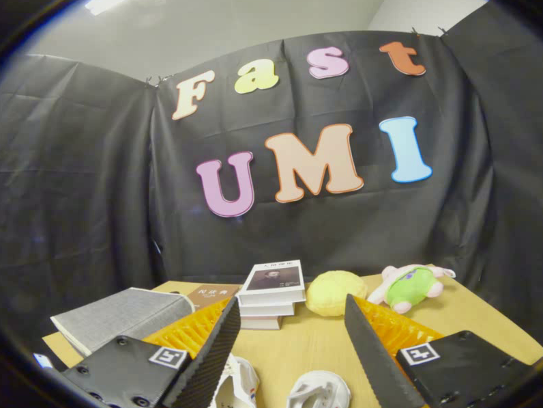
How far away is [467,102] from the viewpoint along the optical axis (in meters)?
0.625

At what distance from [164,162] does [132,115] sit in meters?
0.483

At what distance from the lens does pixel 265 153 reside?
1037 millimetres

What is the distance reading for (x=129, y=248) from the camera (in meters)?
1.008

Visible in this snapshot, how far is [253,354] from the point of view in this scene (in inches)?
15.21

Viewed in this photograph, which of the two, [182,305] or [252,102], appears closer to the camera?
[182,305]

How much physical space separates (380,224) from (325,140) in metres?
0.483

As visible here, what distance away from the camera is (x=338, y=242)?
931 mm

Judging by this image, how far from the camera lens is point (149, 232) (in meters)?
1.158

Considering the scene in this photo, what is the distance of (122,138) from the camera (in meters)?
1.075

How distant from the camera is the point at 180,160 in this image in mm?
1191

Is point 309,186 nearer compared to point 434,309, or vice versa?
point 434,309

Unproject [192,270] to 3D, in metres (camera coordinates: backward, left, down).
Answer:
(-1.162, 0.455, 0.425)

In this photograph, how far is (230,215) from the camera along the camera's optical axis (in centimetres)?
111.1

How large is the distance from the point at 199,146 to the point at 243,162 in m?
0.314

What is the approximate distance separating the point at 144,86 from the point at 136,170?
782mm

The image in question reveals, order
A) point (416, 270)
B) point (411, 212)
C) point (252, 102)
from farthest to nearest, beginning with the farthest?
1. point (252, 102)
2. point (411, 212)
3. point (416, 270)

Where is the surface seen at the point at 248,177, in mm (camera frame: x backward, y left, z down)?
(-1067, 111, -147)

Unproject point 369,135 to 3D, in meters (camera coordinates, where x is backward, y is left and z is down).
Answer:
(-0.869, -0.418, -0.348)

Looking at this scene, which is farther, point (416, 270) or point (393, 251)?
point (393, 251)

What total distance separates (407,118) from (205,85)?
3.768 feet

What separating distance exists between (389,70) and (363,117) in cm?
36.6

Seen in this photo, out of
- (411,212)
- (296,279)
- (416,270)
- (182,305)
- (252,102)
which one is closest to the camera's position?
(182,305)
